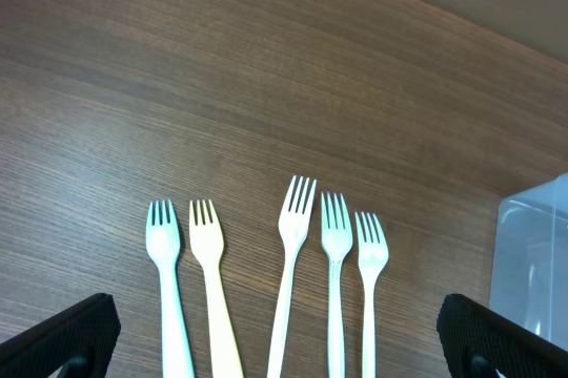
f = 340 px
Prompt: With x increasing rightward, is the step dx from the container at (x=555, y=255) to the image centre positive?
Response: no

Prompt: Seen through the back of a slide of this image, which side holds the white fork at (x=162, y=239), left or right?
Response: right

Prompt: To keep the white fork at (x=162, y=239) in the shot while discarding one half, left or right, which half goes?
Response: right

